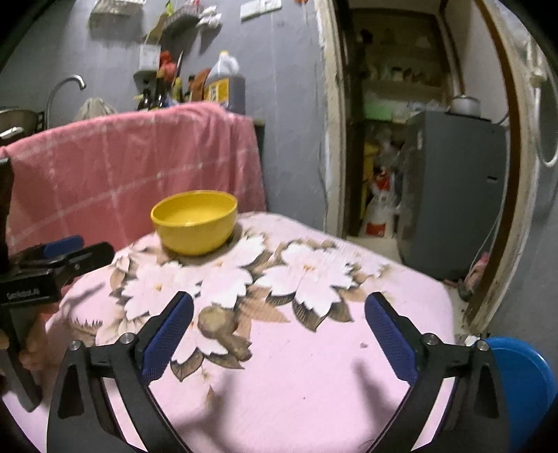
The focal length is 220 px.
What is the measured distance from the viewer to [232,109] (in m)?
0.523

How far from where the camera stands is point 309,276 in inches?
9.26

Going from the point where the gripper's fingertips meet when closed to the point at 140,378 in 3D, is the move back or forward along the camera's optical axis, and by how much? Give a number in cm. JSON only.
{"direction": "back", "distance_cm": 8.2}

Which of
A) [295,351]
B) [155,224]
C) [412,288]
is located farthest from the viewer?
[155,224]

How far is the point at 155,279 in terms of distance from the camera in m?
0.245

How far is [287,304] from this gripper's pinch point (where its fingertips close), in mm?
92

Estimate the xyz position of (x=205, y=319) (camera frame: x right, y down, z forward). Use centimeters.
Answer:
(-6.7, 8.3, 18.5)

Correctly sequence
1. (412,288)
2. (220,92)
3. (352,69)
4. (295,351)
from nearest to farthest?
(295,351), (412,288), (220,92), (352,69)

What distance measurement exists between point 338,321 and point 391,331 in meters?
0.114

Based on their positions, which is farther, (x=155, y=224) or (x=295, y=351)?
(x=155, y=224)

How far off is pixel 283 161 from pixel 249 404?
0.659m

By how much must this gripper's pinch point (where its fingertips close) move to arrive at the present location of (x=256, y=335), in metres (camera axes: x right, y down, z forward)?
(-0.020, 0.060, 0.054)

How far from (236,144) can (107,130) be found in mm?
334

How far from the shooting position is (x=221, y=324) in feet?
0.602

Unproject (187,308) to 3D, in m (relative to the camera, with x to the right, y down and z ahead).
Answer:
(-0.047, 0.040, 0.100)

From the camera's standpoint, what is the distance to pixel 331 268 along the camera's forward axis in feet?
0.792

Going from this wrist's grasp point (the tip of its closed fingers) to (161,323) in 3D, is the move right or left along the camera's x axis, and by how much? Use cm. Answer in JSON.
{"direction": "left", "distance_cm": 5.0}

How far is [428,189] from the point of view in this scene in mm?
775

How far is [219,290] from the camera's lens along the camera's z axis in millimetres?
238

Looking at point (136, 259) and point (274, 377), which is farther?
point (136, 259)

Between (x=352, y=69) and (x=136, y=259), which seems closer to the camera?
(x=136, y=259)

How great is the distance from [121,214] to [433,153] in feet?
3.539

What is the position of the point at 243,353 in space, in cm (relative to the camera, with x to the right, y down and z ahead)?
(-2.9, 10.6, 16.5)

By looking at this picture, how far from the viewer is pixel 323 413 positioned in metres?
0.108

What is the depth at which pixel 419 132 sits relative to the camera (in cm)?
77.2

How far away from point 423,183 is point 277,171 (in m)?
0.660

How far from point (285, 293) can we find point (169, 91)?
0.836 metres
